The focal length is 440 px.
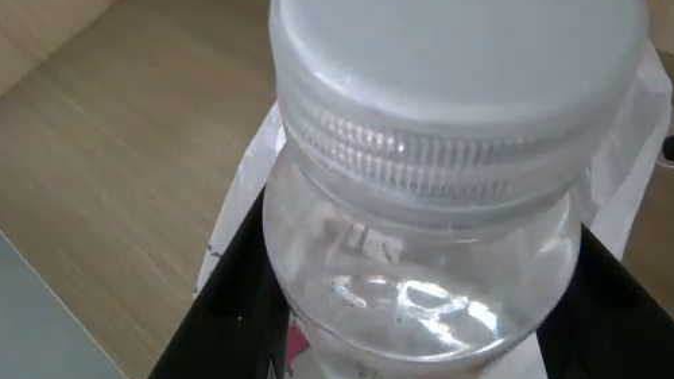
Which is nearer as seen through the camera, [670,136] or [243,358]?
[243,358]

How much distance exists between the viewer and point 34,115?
48.9 centimetres

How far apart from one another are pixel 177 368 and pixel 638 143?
236 millimetres

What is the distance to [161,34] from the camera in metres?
0.508

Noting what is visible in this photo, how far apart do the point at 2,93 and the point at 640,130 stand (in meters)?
0.614

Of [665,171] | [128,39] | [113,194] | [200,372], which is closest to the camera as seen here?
[200,372]

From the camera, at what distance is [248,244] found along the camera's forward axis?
0.091 m

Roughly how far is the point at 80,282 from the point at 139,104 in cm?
18.7

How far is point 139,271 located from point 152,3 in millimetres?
341

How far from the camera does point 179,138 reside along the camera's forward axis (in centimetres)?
42.9

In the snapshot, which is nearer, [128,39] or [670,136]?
[670,136]

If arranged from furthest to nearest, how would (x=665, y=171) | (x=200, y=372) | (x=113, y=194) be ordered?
(x=113, y=194) > (x=665, y=171) > (x=200, y=372)

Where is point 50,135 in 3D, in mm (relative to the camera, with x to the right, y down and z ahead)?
(-294, -55, 469)

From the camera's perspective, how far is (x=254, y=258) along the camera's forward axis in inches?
3.47

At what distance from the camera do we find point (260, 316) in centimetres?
7.9

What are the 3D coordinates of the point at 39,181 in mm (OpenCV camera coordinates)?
(-288, -8, 442)

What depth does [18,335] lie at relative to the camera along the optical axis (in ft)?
3.858

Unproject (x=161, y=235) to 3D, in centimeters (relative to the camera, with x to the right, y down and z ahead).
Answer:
(-14.9, 3.9, 38.2)

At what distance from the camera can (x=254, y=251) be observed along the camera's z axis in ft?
0.293

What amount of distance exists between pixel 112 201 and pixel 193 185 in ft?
0.259

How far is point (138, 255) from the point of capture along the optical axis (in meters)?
0.377

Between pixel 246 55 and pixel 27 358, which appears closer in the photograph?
pixel 246 55

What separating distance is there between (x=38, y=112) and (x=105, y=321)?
0.881ft
